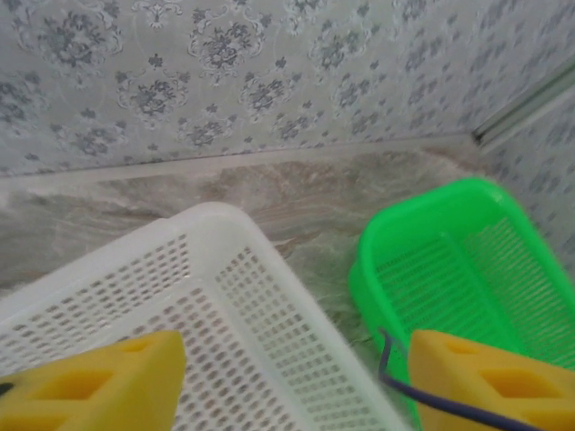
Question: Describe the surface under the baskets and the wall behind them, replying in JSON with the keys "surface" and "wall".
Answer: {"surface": "brownish-grey with a marbled pattern", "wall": "light grey with a dark floral pattern"}

Question: What is the true 3D distance from the spot at pixel (205,331) to the spot at pixel (521,371) in cm? Reply in plain English.
Answer: As the crow flies, the spot at pixel (205,331) to the spot at pixel (521,371) is 32.9 cm.

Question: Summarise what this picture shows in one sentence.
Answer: Two empty plastic baskets, one white and one green, sit on a marbled surface by a patterned wall, with yellow gripper fingers and a dark cable in the foreground.

Question: In this image, is the spot at pixel (205,331) over 50 cm away from the camera?
Answer: no

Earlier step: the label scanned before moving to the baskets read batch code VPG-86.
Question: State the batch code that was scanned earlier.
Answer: The batch code scanned earlier was VPG-86.

Question: In terms of depth, which comes first from the camera: the spot at pixel (521,371) or the green basket at (368,261)? Reply in plain English.
Answer: Weighing the spot at pixel (521,371) against the green basket at (368,261) for camera distance, the nearer is the spot at pixel (521,371).

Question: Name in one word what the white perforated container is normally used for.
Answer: Storage

Question: How far is the spot at pixel (209,36) away from the green basket at (368,261) in cm? Reply in plain English.
Answer: The segment joining the spot at pixel (209,36) and the green basket at (368,261) has a length of 24.5 cm.

